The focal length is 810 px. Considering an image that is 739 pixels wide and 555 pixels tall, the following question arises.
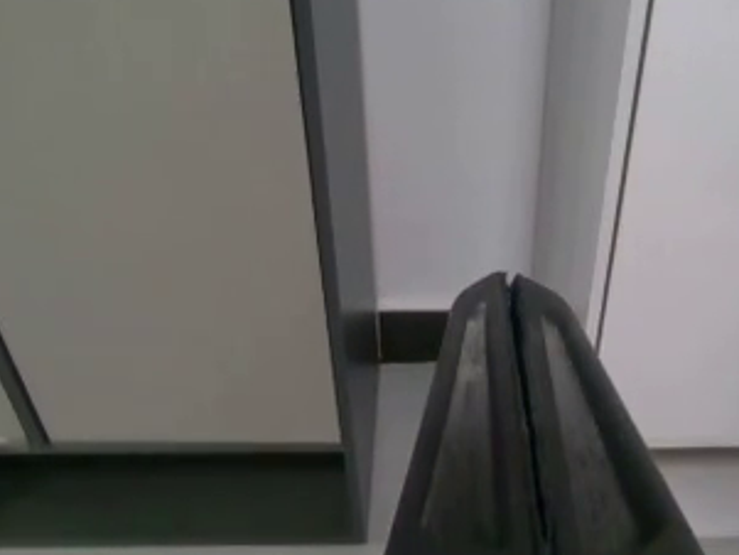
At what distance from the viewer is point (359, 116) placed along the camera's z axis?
2.633ft

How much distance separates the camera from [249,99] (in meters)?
0.544

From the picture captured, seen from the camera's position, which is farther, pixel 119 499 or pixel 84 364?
pixel 119 499

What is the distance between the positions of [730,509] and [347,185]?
0.507 meters

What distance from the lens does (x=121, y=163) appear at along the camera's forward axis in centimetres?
57.4

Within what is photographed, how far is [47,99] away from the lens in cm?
55.2

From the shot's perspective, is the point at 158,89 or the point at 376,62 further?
the point at 376,62

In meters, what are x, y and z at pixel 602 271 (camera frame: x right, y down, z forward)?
(0.178, -0.005, 0.600)

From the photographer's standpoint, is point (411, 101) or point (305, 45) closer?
point (305, 45)

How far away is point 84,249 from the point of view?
615mm

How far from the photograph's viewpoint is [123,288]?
2.077 ft

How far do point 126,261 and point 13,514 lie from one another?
38.7cm

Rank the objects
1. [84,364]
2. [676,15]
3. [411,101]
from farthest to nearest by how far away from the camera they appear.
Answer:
[411,101] → [84,364] → [676,15]

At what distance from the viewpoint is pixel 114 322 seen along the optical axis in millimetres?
652

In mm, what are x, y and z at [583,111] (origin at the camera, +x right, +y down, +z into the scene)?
(171, -132, 638)

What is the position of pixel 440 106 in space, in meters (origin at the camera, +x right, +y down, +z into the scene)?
(0.076, -0.177, 0.848)

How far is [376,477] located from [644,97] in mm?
528

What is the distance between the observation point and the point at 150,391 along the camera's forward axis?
0.691 meters

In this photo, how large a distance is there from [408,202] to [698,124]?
0.421 m

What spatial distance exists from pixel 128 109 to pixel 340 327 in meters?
0.223

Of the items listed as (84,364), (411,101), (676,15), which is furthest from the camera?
(411,101)

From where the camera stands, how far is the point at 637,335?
2.072 feet

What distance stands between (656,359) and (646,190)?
0.162 meters
